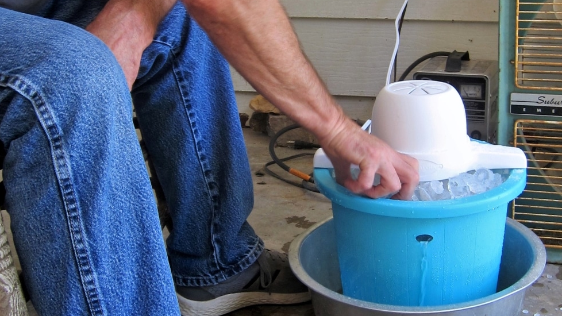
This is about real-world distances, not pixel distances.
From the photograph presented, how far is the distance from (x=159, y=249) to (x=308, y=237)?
0.46 meters

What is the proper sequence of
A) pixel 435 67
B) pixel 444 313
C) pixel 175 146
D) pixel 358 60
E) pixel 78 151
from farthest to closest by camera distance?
pixel 358 60 > pixel 435 67 > pixel 175 146 > pixel 444 313 > pixel 78 151

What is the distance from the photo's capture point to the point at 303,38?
213cm

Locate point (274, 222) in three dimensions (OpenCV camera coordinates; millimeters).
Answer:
(-15, 160, 1607)

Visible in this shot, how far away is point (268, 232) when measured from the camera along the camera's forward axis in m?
1.55

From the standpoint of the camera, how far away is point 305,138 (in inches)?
82.9

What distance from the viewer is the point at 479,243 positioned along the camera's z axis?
0.95 m

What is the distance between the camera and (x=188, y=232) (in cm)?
117

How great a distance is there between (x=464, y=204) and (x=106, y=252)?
1.55ft

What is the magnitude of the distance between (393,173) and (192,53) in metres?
0.41

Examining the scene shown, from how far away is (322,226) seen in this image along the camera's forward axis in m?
1.21

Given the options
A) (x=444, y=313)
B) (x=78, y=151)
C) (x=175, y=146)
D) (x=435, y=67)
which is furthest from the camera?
(x=435, y=67)

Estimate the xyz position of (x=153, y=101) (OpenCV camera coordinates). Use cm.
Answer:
(-21, -9, 109)

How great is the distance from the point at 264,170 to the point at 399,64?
0.54 metres

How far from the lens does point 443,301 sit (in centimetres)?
98

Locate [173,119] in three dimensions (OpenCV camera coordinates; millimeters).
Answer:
(-181, -65, 1090)

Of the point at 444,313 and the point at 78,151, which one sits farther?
the point at 444,313

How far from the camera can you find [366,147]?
857 millimetres

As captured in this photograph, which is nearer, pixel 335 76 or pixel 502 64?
pixel 502 64

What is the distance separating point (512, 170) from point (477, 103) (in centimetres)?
67

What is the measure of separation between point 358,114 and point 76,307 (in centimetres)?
157

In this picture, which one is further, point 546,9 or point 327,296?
point 546,9

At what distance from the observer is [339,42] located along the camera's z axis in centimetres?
210
